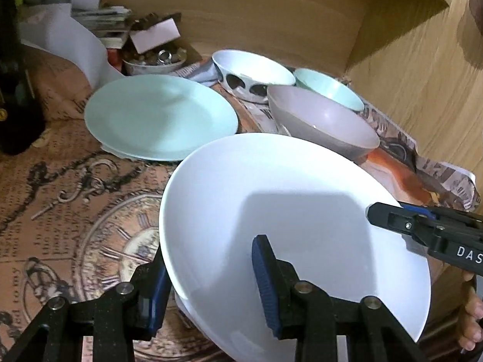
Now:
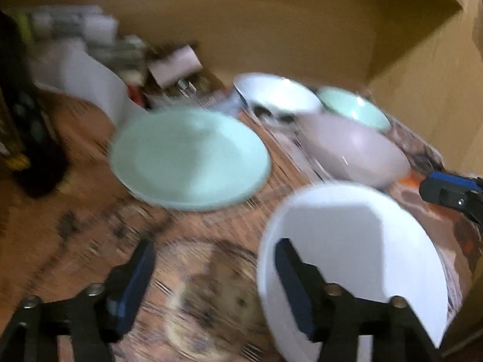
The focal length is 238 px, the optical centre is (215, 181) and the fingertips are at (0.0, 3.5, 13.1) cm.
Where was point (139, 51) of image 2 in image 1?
[123, 20]
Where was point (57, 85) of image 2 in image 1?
[41, 45]
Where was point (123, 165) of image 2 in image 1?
[97, 122]
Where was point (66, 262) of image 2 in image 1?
[35, 210]
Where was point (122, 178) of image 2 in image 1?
[94, 132]
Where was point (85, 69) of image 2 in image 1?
[69, 32]
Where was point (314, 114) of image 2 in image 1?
[287, 86]
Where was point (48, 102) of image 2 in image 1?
[32, 61]
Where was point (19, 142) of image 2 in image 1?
[0, 95]
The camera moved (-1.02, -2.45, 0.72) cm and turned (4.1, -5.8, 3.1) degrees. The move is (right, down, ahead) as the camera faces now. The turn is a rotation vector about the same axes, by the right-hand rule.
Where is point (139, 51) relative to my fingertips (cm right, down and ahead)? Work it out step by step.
Same point in image 1: (123, 20)
Lens distortion: too large to triangulate
Estimated depth ≈ 26.2 cm
Right of the camera ≈ -9.7 cm
Down from the camera ≈ -16.6 cm
Offset = (right, down, depth) − fingertips = (-9.7, -16.6, 26.2) − (0.0, 3.5, 13.1) = (-9.7, -20.1, 13.1) cm
Between the fingers? no
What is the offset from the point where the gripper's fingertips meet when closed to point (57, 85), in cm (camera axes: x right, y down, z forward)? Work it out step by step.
Same point in image 1: (41, 45)
Lens distortion: too large to triangulate
Estimated depth ≈ 21.3 cm
Right of the camera ≈ -18.1 cm
Down from the camera ≈ -11.0 cm
Offset = (right, down, depth) − fingertips = (-18.1, -11.0, 21.3) − (0.0, 3.5, 13.1) = (-18.1, -14.5, 8.2) cm
Between the fingers? no
